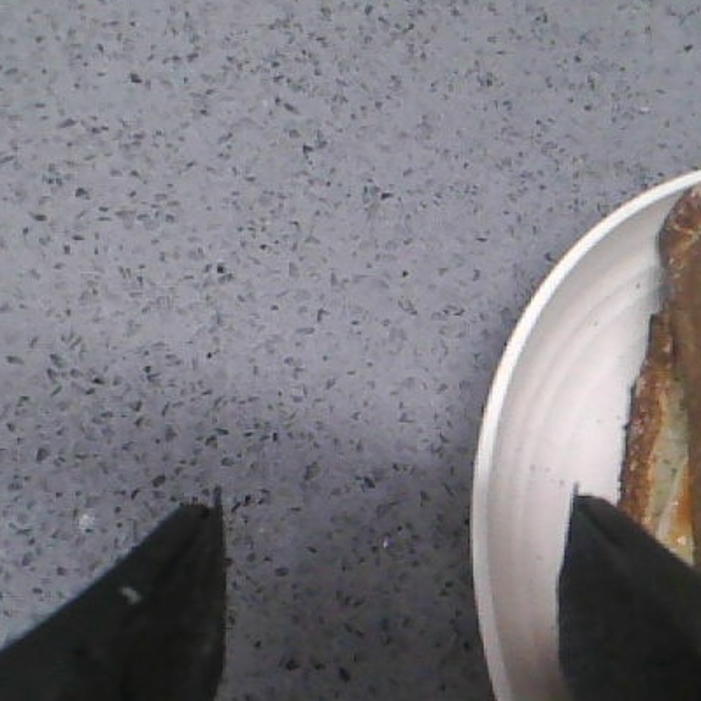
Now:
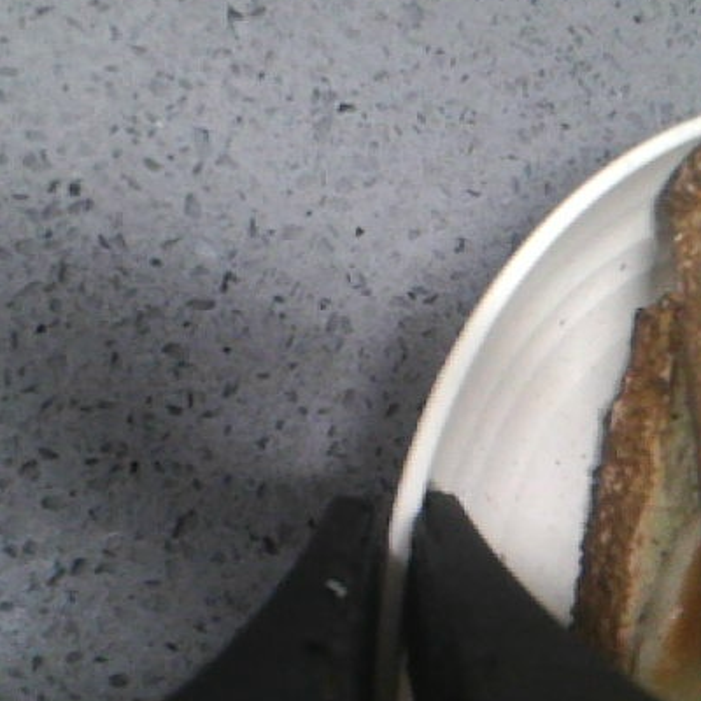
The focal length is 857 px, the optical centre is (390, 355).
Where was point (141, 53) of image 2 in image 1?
[252, 181]
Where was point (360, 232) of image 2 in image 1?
[405, 274]
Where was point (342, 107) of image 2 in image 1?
[384, 196]
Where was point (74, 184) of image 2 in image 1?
[220, 267]
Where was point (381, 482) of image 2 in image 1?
[439, 437]
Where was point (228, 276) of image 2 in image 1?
[321, 311]
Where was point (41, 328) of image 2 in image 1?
[209, 355]
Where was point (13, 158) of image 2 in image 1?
[182, 254]
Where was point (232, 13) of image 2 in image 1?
[305, 148]
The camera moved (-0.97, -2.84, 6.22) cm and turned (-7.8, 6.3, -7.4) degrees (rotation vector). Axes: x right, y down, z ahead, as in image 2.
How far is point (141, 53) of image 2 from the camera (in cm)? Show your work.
Same point in image 1: (252, 181)
Lens distortion: small
Corrected for the turn = (252, 181) rotated by (7.8, -6.3, 7.4) degrees = (179, 26)
Disparity in x = 179 − 141 = 38 px
Pixels from centre = 179 − 390 = -211 px
Depth = (focal length × move right − pixels from centre × move ahead) ÷ disparity = (857 × (-0.97) − (-211) × 6.22) ÷ 38 = (-831.29 − (-1312.42)) ÷ 38 = 481.13 ÷ 38 = 12.7 cm
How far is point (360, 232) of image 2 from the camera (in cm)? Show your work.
Same point in image 1: (405, 274)
Lens distortion: small
Corrected for the turn = (405, 274) rotated by (7.8, -6.3, 7.4) degrees = (328, 150)
Disparity in y = 150 − 232 = -82 px
Pixels from centre = 150 − 355 = -205 px
Depth = (focal length × move down − pixels from centre × move ahead) ÷ disparity = (857 × (-2.84) − (-205) × 6.22) ÷ (-82) = (-2433.88 − (-1275.1)) ÷ (-82) = -1158.78 ÷ (-82) = 14.1 cm
